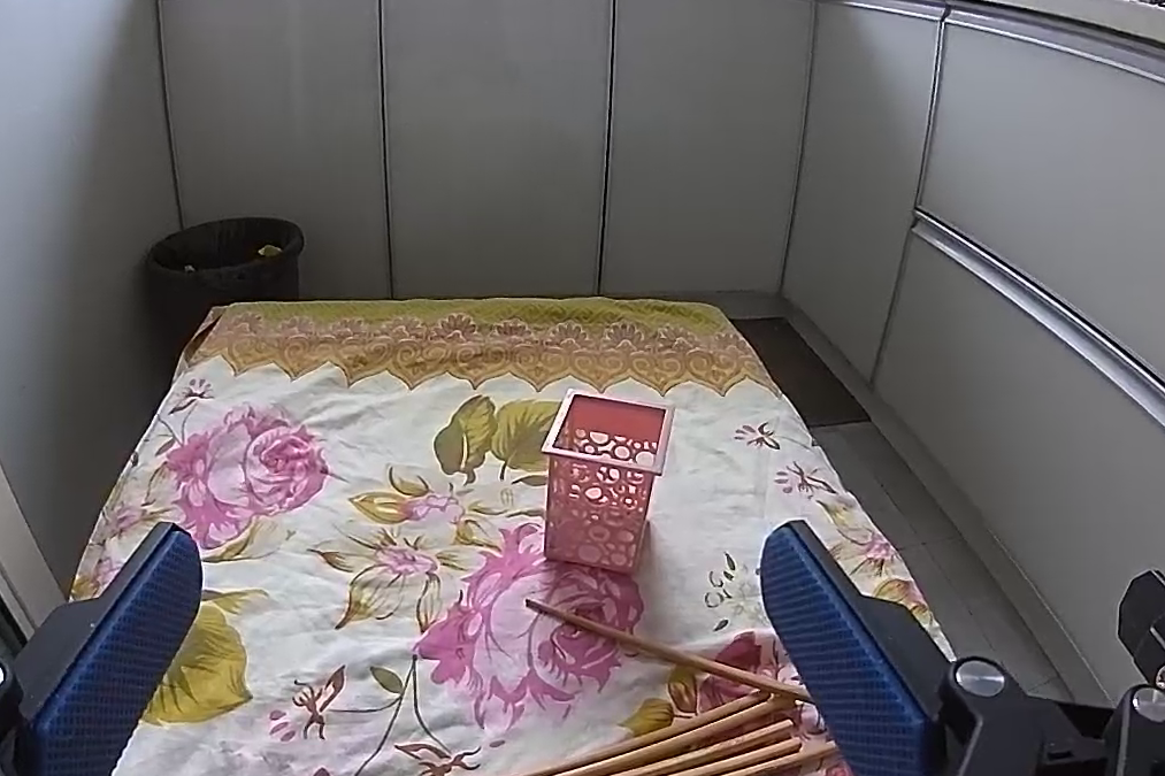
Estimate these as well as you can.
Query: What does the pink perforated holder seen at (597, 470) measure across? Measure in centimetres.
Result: 7 centimetres.
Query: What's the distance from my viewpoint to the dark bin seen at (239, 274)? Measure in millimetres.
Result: 980 millimetres.
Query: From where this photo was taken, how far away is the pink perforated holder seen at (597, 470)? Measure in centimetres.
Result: 44 centimetres.
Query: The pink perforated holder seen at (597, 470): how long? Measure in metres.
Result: 0.12 metres.
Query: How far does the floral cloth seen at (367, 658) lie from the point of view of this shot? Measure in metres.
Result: 0.41 metres.
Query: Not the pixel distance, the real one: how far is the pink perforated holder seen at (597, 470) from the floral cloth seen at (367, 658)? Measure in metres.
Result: 0.19 metres.
